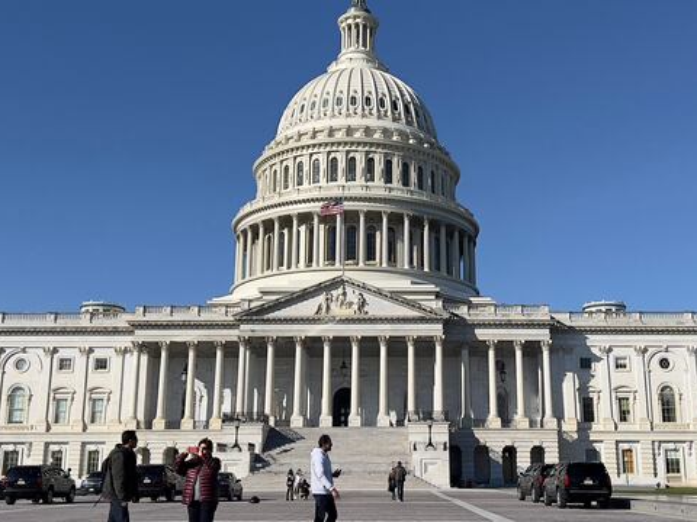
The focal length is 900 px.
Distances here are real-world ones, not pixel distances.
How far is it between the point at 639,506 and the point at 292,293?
4765cm

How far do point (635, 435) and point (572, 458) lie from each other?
6003 mm

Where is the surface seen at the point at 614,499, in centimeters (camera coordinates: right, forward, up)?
(1050, 3539, -942)

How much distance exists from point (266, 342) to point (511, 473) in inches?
942

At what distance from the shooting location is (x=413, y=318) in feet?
251

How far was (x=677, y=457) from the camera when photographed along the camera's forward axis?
78137 mm

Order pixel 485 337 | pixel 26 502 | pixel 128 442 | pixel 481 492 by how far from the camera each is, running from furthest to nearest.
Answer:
pixel 485 337 → pixel 481 492 → pixel 26 502 → pixel 128 442

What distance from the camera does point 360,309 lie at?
7732 centimetres

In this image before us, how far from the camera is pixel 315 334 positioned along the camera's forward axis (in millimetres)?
76736

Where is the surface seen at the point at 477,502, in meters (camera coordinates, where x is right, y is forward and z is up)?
(5.61, 39.21, -10.57)

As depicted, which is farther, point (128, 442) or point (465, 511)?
point (465, 511)

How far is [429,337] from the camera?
251 feet

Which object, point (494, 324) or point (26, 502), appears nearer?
point (26, 502)

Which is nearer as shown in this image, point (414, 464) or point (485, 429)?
point (414, 464)

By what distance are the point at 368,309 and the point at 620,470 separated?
84.9 feet

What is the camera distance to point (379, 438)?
2700 inches

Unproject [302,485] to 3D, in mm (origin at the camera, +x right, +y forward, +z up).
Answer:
(-2225, 43613, -10917)

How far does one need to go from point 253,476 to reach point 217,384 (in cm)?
1989

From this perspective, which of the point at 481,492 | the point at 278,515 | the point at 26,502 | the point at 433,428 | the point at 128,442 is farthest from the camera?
the point at 433,428

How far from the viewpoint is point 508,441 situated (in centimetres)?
7450

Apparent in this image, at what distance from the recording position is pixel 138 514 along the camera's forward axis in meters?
30.1

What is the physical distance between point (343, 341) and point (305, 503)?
4021 cm

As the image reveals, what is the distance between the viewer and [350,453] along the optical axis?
6587 cm
